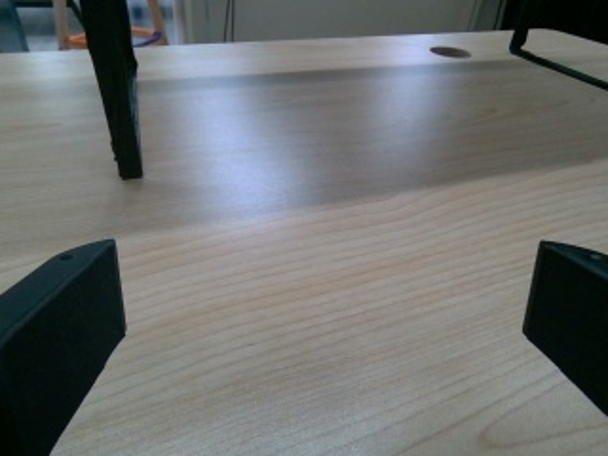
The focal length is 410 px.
So how far away from us is the stand at (114, 90) in this picture?
[A] 5 inches [B] 8 inches
Answer:
B
Depth-wise, which is further back, the spot at (280, 257) or the spot at (337, 367)?
[A] the spot at (280, 257) [B] the spot at (337, 367)
Answer:
A
distance from camera to the spot at (580, 221)?
[A] 10 inches [B] 5 inches
Answer:
A
